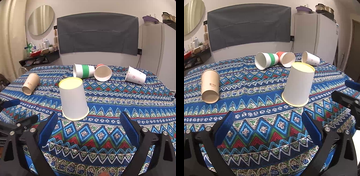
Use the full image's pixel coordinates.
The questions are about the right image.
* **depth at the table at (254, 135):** 5 in
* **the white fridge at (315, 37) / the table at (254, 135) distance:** 41 in
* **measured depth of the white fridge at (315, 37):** 29 in
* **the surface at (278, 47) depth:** 45 in
